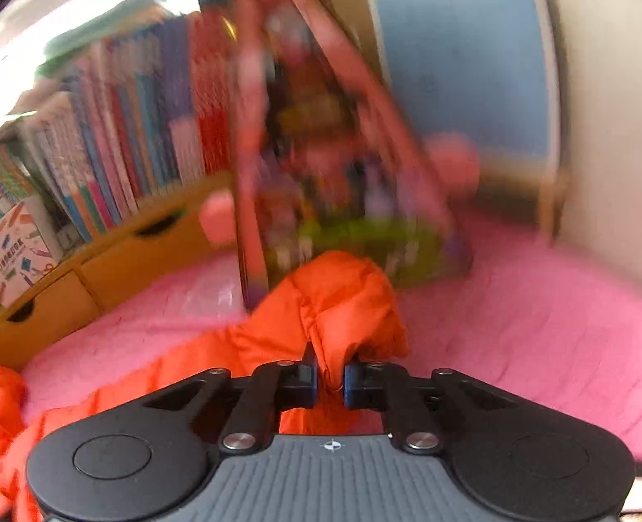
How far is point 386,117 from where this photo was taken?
0.149 metres

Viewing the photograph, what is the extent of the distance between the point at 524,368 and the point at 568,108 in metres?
0.188

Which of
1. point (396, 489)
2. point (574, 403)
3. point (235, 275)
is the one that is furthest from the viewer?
point (235, 275)

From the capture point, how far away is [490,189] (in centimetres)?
23.9

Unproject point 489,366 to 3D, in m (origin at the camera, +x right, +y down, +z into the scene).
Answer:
(0.090, 0.055, 0.141)

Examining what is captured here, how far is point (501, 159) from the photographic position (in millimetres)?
217

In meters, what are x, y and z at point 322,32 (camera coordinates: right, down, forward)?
(0.000, -0.113, 0.124)

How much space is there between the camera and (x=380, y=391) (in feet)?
0.270

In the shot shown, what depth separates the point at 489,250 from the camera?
212mm

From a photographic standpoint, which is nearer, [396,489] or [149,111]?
[396,489]

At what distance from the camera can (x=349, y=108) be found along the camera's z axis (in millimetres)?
156

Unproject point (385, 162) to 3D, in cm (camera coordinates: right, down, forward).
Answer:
(3.6, -5.6, 16.8)

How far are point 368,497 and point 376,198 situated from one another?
0.165 metres

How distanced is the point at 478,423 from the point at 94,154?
1.284ft

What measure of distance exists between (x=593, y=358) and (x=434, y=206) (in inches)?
5.22

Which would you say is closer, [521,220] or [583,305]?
[583,305]

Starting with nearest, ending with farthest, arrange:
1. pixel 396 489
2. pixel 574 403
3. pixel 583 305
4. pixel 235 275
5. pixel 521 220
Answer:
1. pixel 396 489
2. pixel 574 403
3. pixel 583 305
4. pixel 521 220
5. pixel 235 275

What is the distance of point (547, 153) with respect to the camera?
0.179m

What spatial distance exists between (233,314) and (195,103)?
24.5 centimetres

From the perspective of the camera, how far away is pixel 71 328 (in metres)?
0.283

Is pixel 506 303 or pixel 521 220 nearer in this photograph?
pixel 506 303

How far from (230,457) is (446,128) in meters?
0.288

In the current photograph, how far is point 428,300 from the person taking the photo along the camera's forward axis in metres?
0.195
